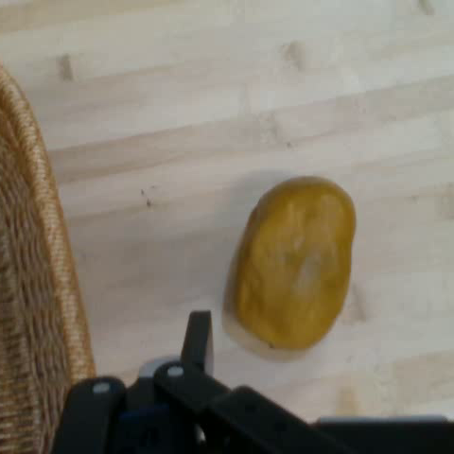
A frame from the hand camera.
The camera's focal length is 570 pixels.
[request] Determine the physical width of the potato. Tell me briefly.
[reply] About 5.8 centimetres.
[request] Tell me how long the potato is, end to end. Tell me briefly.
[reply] Somewhere around 9.2 centimetres.
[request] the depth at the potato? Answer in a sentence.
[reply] It's 28.5 centimetres away.
